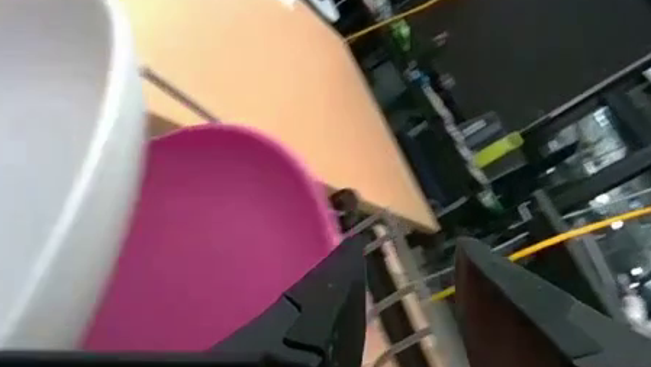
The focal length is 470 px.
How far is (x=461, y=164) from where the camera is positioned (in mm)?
2093

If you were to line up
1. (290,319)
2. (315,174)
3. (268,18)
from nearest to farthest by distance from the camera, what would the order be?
(290,319)
(315,174)
(268,18)

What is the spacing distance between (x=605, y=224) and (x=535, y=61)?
2.20 m

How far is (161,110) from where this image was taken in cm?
51.2

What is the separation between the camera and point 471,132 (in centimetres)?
243.5

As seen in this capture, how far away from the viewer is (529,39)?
280.9 cm

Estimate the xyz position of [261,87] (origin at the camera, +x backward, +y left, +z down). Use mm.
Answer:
(-784, 105, -159)

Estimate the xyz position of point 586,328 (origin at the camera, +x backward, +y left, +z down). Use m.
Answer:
(-0.060, -0.035, 0.019)

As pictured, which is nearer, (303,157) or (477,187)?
(303,157)

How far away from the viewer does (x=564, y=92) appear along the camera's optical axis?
9.069 feet

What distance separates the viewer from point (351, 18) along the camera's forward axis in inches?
104.05

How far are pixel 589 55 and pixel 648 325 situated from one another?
7.755 feet

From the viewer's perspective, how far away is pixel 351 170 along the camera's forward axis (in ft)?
3.14

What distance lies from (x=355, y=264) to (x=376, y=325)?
600 mm

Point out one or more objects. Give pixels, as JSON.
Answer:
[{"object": "magenta plate", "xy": [208, 242]}, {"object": "white plate", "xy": [5, 157]}]

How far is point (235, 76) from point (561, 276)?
2.394ft

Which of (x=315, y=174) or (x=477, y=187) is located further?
(x=477, y=187)

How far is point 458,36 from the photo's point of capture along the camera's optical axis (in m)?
2.90
